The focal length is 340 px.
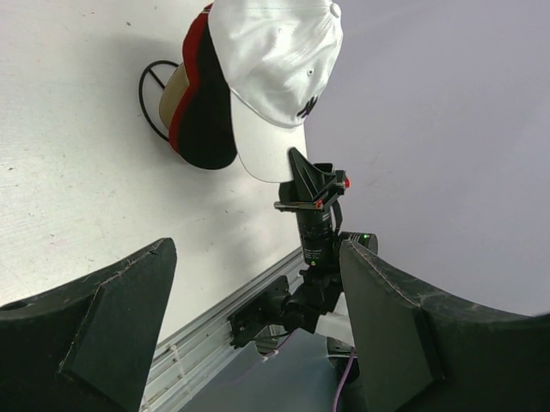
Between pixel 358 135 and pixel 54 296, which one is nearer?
pixel 54 296

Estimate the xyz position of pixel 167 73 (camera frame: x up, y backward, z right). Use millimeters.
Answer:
(229, -565, -171)

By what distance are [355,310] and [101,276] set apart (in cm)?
8.5

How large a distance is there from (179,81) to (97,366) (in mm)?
437

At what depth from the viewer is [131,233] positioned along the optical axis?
48.8 centimetres

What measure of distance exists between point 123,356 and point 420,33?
801mm

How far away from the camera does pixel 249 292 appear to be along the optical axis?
692 millimetres

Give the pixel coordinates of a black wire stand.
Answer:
[150,94]

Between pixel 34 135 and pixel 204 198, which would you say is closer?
pixel 34 135

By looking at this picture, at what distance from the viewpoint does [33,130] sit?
1.301 ft

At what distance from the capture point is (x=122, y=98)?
496 millimetres

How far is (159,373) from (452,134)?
0.71 m

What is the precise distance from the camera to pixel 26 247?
37.9 cm

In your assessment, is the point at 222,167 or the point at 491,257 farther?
the point at 491,257

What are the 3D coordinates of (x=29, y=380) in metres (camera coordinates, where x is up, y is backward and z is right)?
(-0.033, -0.063, -0.045)

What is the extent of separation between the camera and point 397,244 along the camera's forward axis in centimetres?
82.1

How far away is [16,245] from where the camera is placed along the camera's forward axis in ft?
1.22

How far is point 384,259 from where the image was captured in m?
0.85
